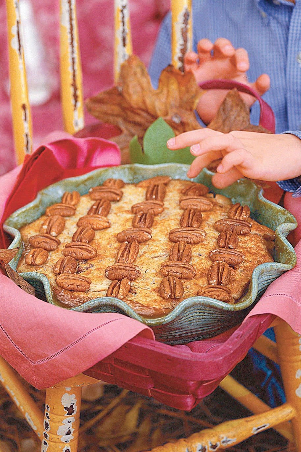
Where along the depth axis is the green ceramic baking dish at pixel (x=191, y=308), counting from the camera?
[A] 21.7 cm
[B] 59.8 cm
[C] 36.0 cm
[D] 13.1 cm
[B] 59.8 cm
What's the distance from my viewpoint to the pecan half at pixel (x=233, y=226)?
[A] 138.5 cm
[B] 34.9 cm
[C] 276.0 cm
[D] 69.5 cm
[D] 69.5 cm
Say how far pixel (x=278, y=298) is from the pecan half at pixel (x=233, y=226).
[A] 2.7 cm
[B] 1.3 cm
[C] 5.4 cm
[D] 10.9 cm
[D] 10.9 cm
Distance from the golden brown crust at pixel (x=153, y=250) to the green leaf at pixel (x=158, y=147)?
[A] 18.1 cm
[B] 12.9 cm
[A] 18.1 cm
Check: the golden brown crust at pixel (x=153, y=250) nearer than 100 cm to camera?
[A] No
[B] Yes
[B] Yes
